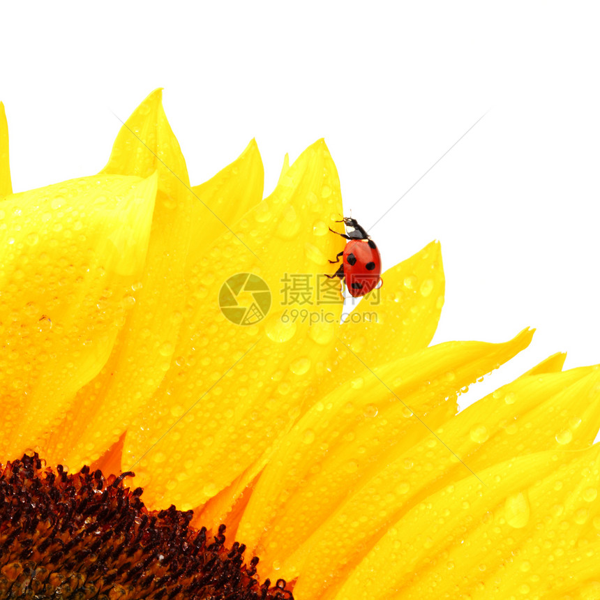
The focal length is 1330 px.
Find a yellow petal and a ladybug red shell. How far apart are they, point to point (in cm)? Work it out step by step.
Yellow petal: pixel (149, 296), depth ≈ 12.5 cm
Ladybug red shell: pixel (358, 260), depth ≈ 12.9 cm
Offset across the image ≈ 2.0 cm
Depth offset = 12.9 − 12.5 = 0.4 cm
Total distance = √(offset across the image² + depth offset²) = √(2.0² + 0.4²) = 2.0 cm
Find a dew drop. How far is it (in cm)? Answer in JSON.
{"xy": [517, 510], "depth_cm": 11.9}
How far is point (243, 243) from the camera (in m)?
0.12
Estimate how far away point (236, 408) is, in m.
0.13
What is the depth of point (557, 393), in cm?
12.2
